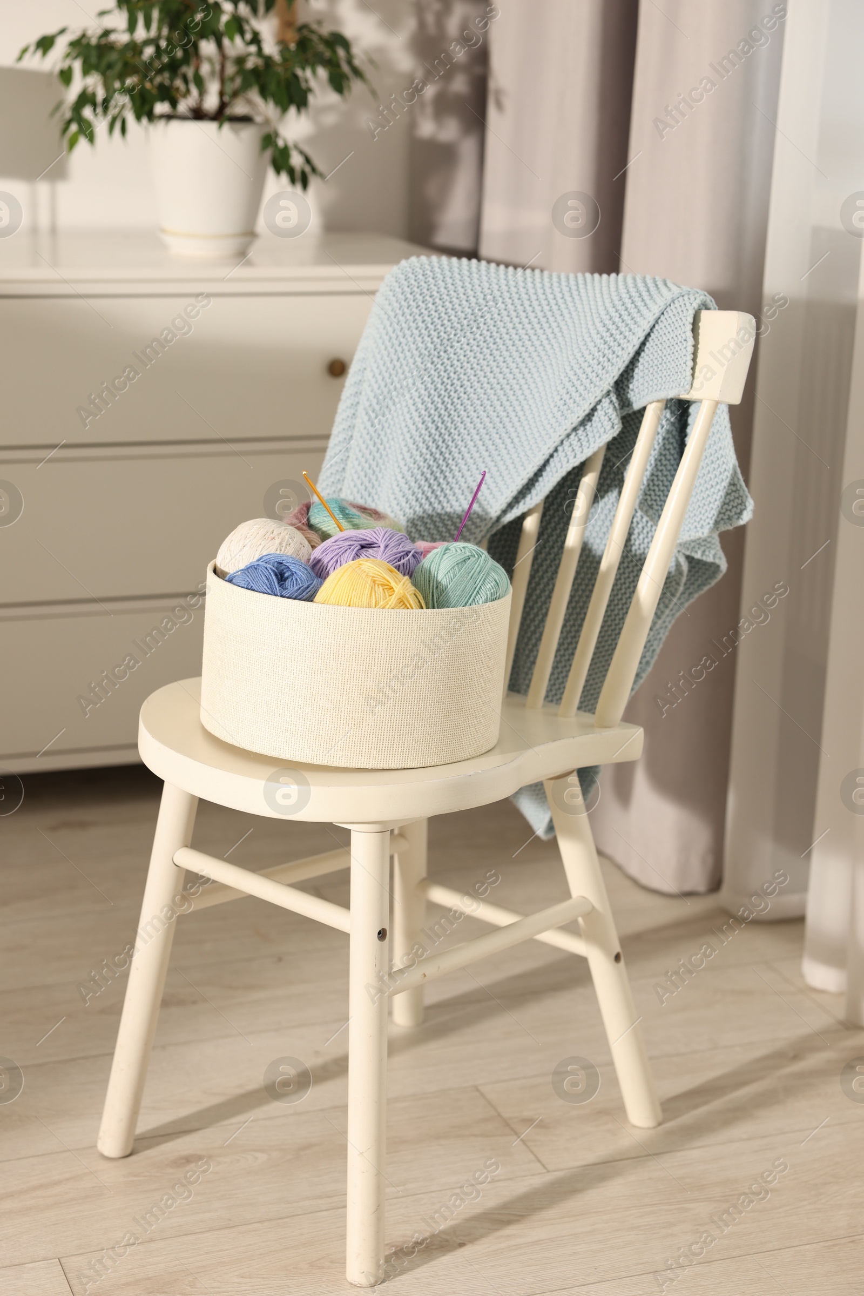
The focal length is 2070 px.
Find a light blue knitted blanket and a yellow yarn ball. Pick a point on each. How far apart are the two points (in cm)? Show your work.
Light blue knitted blanket: pixel (534, 436), depth ≈ 213.3 cm
Yellow yarn ball: pixel (369, 586), depth ≈ 186.9 cm
Gap across the image ≈ 22.9 cm
Depth gap = 213.3 - 186.9 = 26.4 cm
Total distance = sqrt(gap across the image^2 + depth gap^2) = sqrt(22.9^2 + 26.4^2) = 34.9 cm
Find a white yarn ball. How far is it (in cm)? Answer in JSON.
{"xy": [261, 543], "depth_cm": 194.9}
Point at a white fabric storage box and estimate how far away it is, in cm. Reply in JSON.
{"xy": [351, 679], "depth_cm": 185.4}
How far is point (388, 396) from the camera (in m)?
2.223
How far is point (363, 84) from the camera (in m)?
3.274
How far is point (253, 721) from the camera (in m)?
1.899
